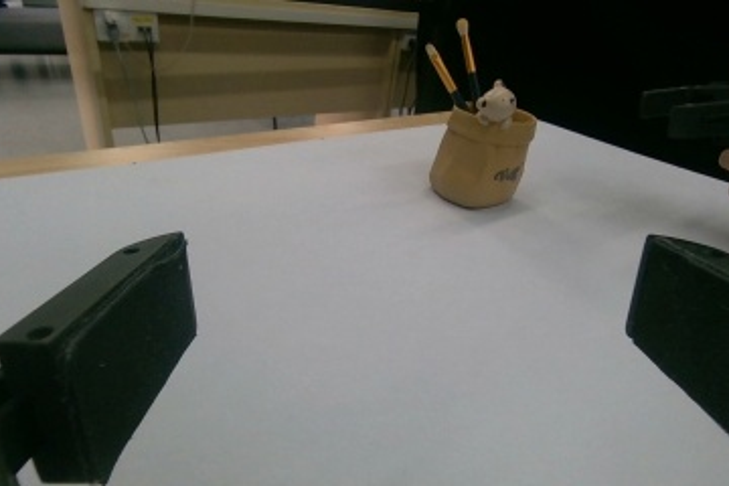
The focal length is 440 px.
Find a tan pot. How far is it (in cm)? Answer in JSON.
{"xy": [478, 165], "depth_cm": 36.7}
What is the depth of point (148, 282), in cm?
7.5
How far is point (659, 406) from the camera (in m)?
0.217
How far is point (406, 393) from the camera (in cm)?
20.4
